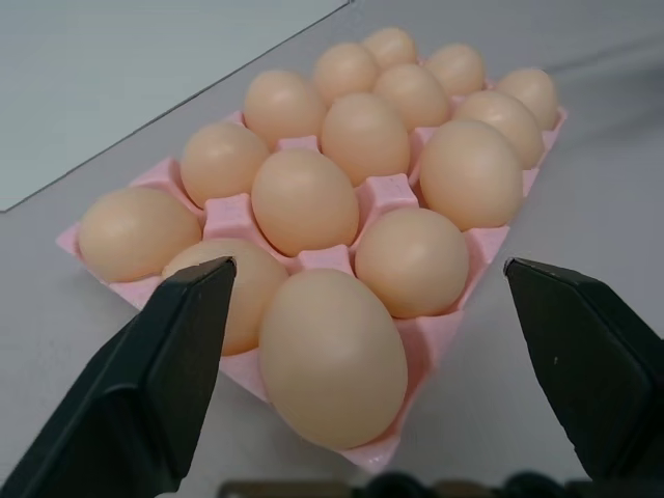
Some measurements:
dist the corner egg @ (x=333, y=359) to point (x=420, y=386)?
=> They're about 1.5 inches apart.
what is distance between point (x=353, y=54) and point (x=276, y=206)
=> Estimated: 4.8 inches.
What is the distance between the camera and the corner egg @ (x=333, y=359)?
=> About 3.9 inches from the camera.
Where along the depth axis is point (x=472, y=454), counting from the camera?
=> Maybe 5.1 inches.
If I'm looking through this camera, how far away is point (x=420, y=386)?
=> 4.8 inches or so.
Is point (x=353, y=54) nearer the camera than point (x=366, y=195), or is it the reverse?
=> Point (x=366, y=195), by the look of it.
